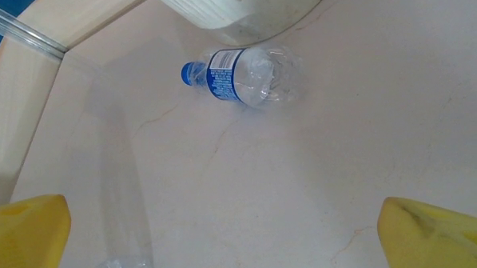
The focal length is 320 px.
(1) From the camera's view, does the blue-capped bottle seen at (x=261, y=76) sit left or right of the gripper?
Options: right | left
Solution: right
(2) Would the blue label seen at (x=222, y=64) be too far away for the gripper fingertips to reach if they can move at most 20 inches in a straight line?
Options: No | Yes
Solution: No
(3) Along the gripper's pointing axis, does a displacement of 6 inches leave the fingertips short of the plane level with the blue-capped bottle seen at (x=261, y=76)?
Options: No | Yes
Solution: Yes
